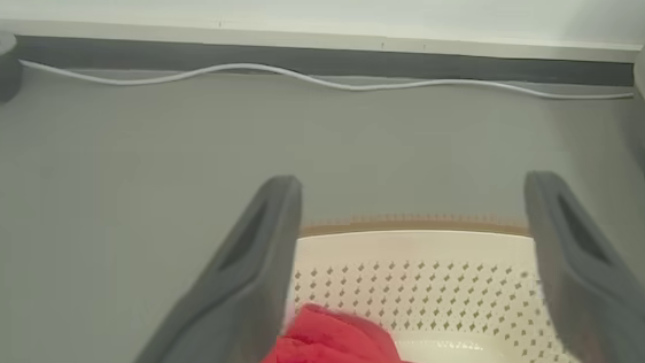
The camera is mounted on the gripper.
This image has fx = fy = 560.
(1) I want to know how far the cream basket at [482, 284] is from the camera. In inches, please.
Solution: 19.3 inches
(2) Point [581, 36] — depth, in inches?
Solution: 30.8 inches
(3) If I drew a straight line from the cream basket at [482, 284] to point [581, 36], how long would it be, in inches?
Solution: 19.4 inches
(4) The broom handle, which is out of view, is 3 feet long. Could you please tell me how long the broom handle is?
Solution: 3 feet long.
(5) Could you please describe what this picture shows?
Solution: Two grey gripper fingers reach over a cream perforated basket holding a red, soft-looking item, on a grey surface with a white cable running along the back.
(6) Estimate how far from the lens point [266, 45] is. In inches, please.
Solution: 30.5 inches
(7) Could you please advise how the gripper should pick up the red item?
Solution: Please pinch a raised fold of it gently between the fingers and lift it straight up.
